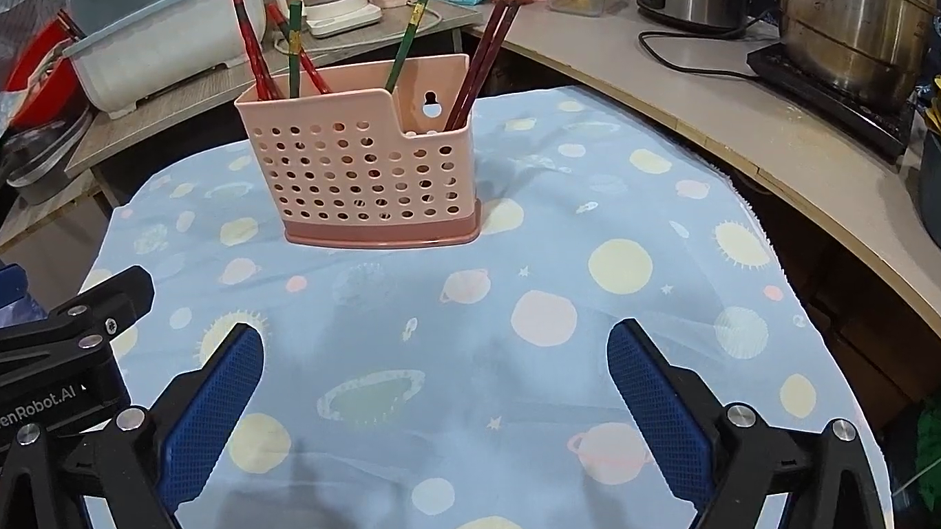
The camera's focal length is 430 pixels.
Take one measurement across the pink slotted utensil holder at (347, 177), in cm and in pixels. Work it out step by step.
Real size: about 16.0 cm
Opposite edges: (350, 64), (365, 247)
Size in the image = sqrt((365 - 350)^2 + (247 - 64)^2) = 184 px
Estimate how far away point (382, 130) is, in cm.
30.4
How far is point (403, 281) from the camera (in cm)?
33.9
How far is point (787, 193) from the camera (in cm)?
31.7
